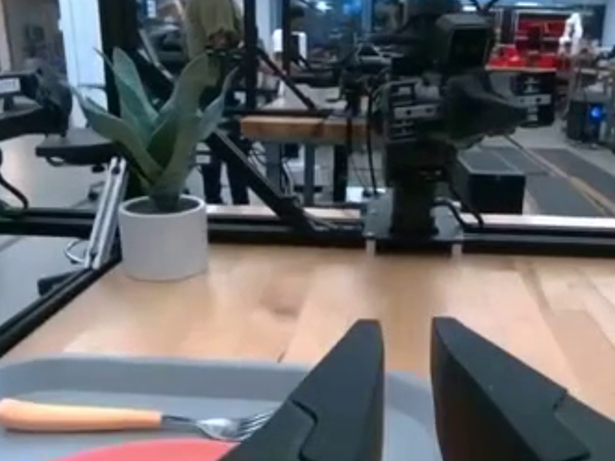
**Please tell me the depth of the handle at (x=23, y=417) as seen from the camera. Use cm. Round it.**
39 cm

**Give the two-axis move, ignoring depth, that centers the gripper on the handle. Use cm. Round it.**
left 23 cm, down 19 cm

